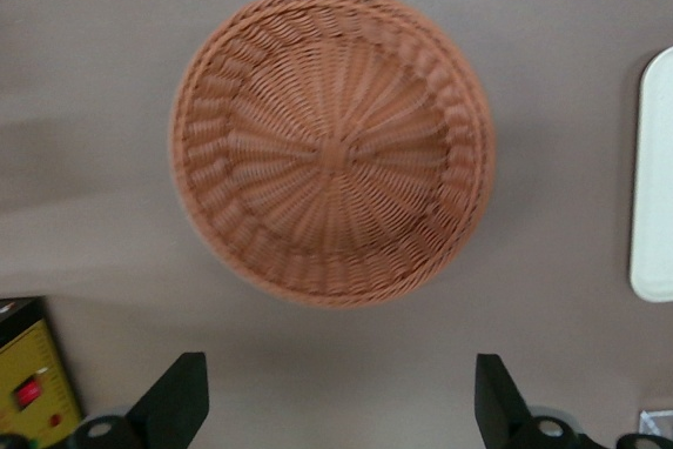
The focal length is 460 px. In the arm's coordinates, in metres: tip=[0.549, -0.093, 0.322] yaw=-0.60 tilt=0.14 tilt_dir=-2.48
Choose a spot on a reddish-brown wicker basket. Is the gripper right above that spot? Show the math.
Reddish-brown wicker basket: pixel (331, 143)
Where the gripper would land: (377, 178)
Offset right in the image ≈ -0.044 m
Offset up in the image ≈ 0.034 m
Image right, in the arm's axes = (cos(yaw), sin(yaw)) = (cos(-0.60), sin(-0.60)) = (0.825, -0.565)
Image up, in the arm's axes = (-sin(yaw), cos(yaw)) = (0.565, 0.825)
Move = offset right * image right + offset up * image up = -0.044 * (0.825, -0.565) + 0.034 * (0.565, 0.825) = (-0.017, 0.053) m
Target = tip + move = (0.549, -0.093) + (-0.017, 0.053) = (0.532, -0.040) m
Distance to move = sqrt((-0.017)^2 + 0.053^2) = 0.056 m
Lined up (within 0.02 m)? 0.056 >= 0.02, so no
